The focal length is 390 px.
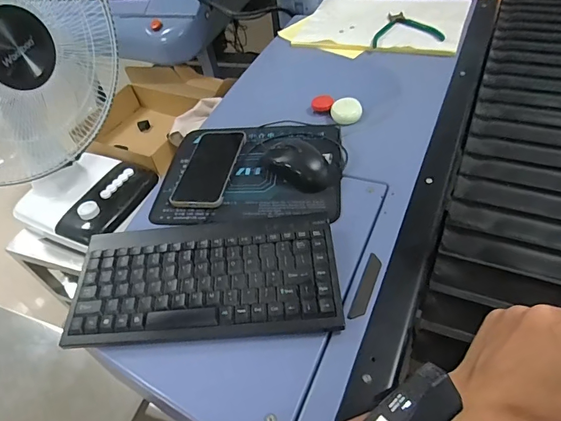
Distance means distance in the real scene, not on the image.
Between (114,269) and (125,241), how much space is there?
4.2 cm

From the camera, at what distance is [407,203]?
1.652ft

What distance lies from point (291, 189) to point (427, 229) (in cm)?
17.8

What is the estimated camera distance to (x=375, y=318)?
39.7cm

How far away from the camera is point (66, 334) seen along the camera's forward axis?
397mm

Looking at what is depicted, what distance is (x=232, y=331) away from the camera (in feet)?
1.29

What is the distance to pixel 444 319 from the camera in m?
0.41

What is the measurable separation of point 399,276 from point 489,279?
0.09 meters

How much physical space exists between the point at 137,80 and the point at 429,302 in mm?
1216

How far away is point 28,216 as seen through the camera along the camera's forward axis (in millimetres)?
898

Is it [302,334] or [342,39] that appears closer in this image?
[302,334]

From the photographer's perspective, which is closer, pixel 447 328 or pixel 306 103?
pixel 447 328

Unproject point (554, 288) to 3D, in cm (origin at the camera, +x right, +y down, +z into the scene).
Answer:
(27.2, 8.0, 40.9)

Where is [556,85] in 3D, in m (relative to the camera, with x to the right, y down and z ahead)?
(0.439, -0.197, 0.677)

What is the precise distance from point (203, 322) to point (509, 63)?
66.8 centimetres

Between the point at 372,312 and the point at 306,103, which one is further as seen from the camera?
the point at 306,103

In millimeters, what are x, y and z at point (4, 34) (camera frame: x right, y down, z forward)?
(-448, -282, 626)

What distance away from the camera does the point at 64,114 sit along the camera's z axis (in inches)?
32.63

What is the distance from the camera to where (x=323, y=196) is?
51.8cm

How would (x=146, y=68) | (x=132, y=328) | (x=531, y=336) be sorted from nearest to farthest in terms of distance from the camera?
(x=531, y=336) → (x=132, y=328) → (x=146, y=68)

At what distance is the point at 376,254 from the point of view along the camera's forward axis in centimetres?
45.2

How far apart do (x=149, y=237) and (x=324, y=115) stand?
385 millimetres

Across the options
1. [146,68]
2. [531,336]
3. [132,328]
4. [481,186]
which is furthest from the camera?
[146,68]
